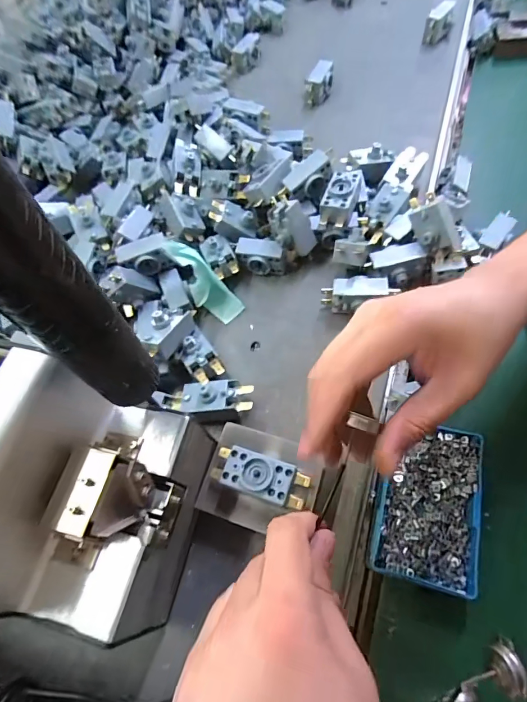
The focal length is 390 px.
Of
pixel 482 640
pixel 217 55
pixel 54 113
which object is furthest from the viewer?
pixel 217 55

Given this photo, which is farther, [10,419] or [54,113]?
[54,113]

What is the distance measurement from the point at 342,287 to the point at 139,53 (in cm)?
46.9

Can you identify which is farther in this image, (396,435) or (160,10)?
(160,10)

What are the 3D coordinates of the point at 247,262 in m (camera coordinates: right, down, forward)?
(-0.016, -0.086, 0.380)

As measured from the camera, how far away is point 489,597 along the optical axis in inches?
10.43

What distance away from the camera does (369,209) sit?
0.37 metres

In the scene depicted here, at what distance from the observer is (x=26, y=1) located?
1615 mm

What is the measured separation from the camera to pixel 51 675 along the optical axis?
0.23m

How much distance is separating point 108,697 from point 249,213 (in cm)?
38.4

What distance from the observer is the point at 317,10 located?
1.933ft

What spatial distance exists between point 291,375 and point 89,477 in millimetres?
181

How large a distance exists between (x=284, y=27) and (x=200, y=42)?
12.6 centimetres

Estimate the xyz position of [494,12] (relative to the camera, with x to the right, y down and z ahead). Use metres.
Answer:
(0.320, -0.468, 0.546)

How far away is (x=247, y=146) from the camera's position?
0.38 metres

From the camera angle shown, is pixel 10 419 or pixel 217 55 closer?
pixel 10 419

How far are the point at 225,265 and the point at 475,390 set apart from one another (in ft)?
0.83

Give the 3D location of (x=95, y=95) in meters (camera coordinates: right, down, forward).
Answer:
(-0.222, -0.337, 0.521)

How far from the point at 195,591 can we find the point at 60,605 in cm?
9.4

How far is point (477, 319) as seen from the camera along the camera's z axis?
0.20m

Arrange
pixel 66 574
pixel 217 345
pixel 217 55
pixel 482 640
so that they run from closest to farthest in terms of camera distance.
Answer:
pixel 66 574
pixel 482 640
pixel 217 345
pixel 217 55

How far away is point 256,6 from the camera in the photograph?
1.900ft

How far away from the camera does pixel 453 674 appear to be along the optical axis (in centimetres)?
24.6
